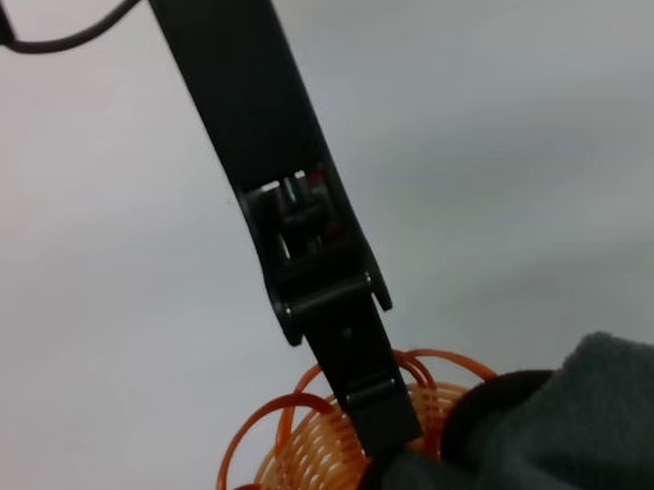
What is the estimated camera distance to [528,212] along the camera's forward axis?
381mm

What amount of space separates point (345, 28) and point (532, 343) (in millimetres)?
180

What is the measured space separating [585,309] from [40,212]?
26.3 centimetres

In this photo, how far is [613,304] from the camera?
368 mm

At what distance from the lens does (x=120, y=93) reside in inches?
15.68

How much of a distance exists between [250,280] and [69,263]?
3.53 inches

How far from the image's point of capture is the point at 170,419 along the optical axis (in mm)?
364

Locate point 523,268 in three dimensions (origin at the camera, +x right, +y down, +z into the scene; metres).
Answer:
(0.091, 0.011, 0.374)

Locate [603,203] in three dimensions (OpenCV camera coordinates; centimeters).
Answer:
(12.9, -1.9, 38.1)

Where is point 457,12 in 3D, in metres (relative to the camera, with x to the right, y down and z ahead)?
(0.065, -0.117, 0.404)

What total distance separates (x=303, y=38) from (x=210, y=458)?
0.211 m

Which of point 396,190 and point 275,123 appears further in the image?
point 396,190

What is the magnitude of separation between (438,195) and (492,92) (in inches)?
2.31

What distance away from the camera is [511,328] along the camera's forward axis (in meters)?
0.367

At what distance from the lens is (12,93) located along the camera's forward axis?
40.1 centimetres

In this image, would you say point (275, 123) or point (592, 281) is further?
point (592, 281)

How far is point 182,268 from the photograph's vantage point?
37.9 cm

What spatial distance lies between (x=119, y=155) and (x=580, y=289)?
0.229 m

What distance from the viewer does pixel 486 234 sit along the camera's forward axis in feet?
1.242

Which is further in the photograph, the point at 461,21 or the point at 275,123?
the point at 461,21

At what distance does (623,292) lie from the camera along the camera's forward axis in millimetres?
370
